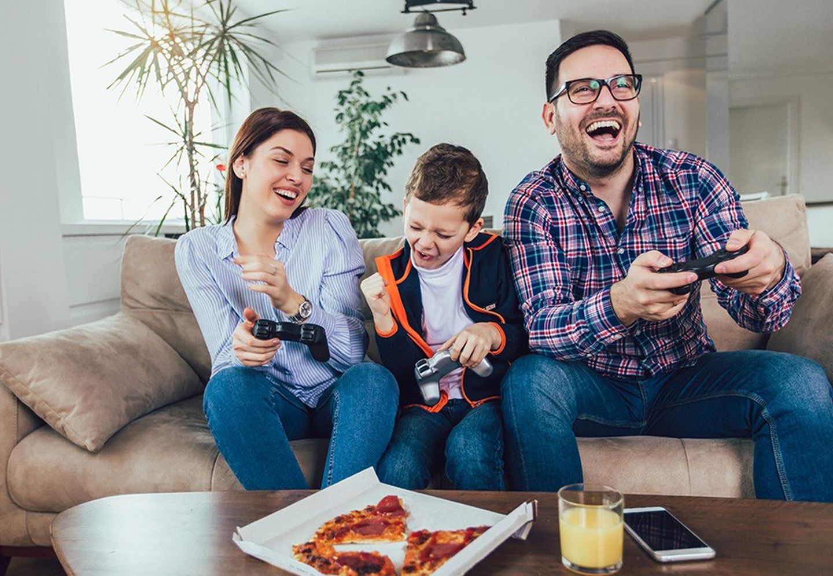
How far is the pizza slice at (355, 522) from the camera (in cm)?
84.6
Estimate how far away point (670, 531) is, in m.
0.79
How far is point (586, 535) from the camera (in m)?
0.73
